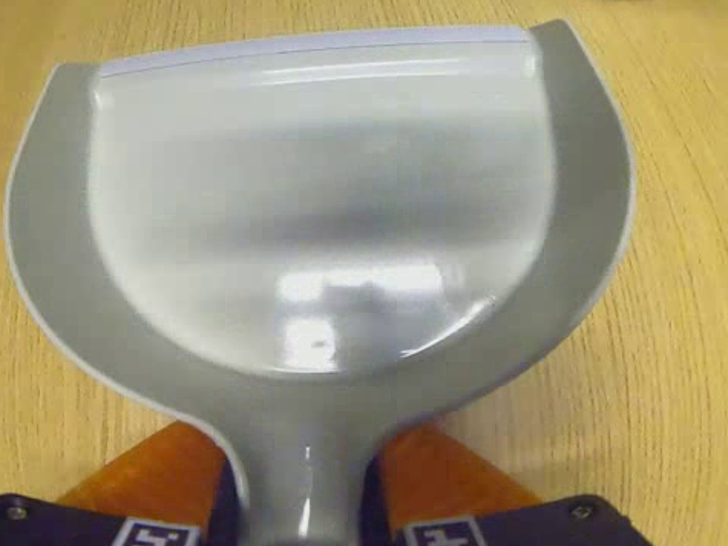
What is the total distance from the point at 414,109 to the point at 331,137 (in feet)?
0.10

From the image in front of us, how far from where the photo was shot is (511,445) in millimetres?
152

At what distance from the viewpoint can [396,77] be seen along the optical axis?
6.59 inches

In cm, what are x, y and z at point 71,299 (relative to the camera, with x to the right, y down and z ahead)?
(-8.7, 1.1, 13.3)

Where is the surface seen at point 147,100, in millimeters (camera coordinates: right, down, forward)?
(-78, -71, 162)

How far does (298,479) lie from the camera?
114 millimetres

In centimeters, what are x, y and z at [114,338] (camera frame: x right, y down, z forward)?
(-7.2, 2.3, 13.5)

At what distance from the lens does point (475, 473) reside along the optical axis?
4.10 inches

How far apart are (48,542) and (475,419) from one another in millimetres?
128

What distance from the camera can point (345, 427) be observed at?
0.413 ft

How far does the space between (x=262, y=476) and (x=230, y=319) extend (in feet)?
0.20

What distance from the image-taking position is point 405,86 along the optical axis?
0.17 metres

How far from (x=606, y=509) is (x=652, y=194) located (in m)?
0.14

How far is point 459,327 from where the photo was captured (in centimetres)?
15.5

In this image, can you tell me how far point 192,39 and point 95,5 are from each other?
75 mm

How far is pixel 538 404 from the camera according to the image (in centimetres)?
15.6

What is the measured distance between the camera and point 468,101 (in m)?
0.17

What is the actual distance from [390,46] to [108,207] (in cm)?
12.1
